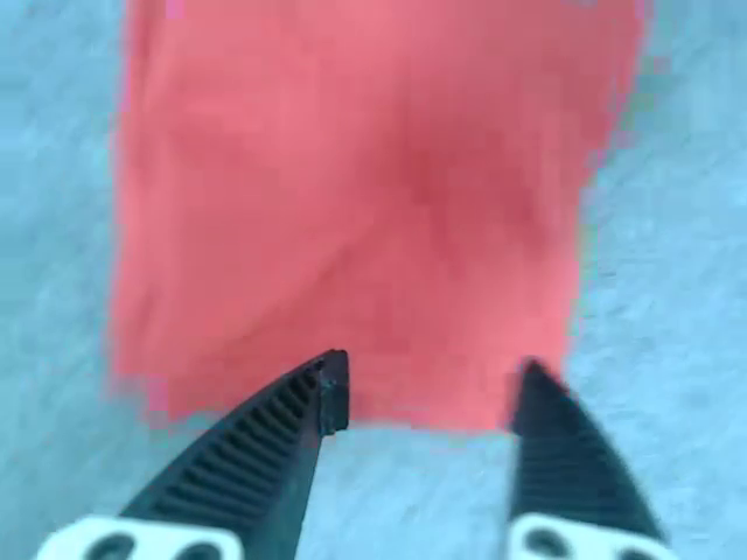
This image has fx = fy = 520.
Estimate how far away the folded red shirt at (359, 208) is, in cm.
18.7
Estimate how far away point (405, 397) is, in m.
0.21
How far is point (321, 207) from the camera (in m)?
0.19
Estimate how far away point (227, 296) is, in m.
0.19
